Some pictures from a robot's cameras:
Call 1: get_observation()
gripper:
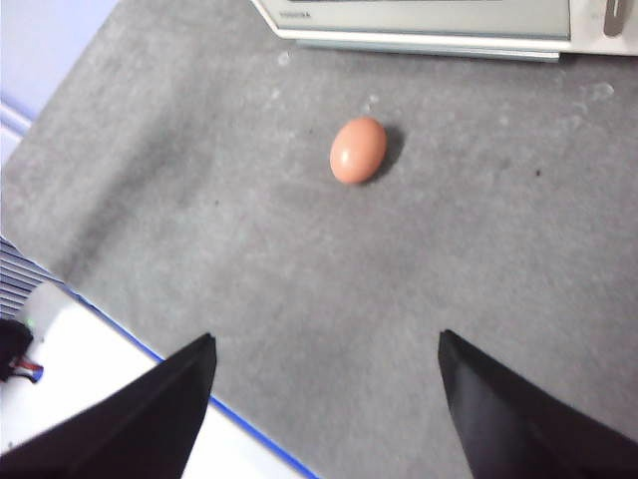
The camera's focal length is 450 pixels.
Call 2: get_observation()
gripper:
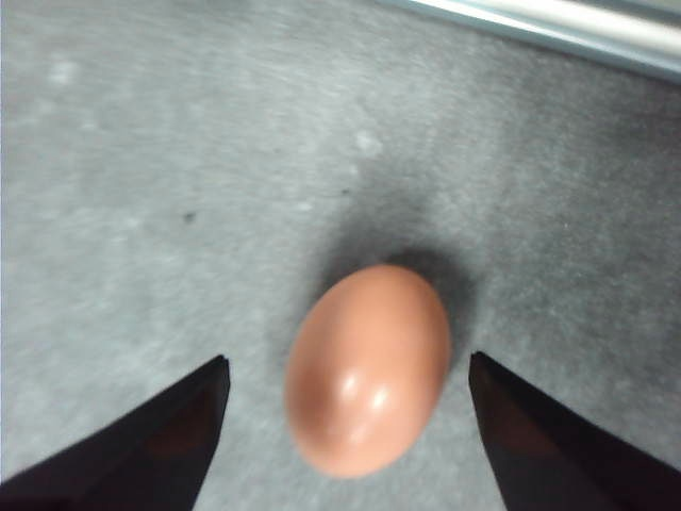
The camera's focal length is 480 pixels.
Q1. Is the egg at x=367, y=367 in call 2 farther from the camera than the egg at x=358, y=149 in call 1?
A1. No.

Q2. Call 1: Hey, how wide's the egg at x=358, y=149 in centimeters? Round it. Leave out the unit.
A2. 4

